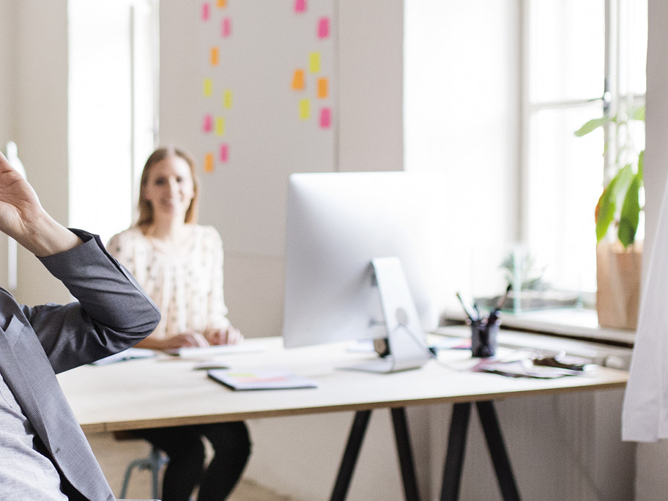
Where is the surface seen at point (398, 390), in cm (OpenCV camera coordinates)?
(15, 34, 285)

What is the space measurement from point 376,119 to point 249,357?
3.69ft

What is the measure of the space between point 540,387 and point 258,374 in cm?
70

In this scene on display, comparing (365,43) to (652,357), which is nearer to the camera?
(652,357)

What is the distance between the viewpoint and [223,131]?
15.8ft

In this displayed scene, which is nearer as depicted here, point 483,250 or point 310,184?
point 310,184

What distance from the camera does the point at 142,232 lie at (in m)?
3.90

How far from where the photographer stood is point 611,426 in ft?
11.1

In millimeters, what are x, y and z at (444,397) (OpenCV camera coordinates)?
(259, 350, 2806)

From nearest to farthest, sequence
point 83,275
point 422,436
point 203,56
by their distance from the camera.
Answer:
point 83,275 < point 422,436 < point 203,56

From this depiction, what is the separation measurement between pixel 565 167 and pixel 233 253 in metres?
1.41

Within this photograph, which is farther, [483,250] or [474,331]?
[483,250]

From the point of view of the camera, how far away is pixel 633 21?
3.79m

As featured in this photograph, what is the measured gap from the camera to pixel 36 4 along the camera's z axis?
6.35 m

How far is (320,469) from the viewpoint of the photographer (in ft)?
14.4

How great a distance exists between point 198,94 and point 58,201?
156cm

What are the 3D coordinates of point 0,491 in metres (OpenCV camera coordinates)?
(-0.49, 0.36, 1.67)

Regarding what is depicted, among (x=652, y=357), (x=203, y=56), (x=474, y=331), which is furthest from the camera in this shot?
(x=203, y=56)

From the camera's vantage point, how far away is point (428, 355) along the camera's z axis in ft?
10.6

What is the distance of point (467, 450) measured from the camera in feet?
12.7

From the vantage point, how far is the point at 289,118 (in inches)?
175

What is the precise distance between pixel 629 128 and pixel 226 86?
171cm

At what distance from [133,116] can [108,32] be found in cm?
47
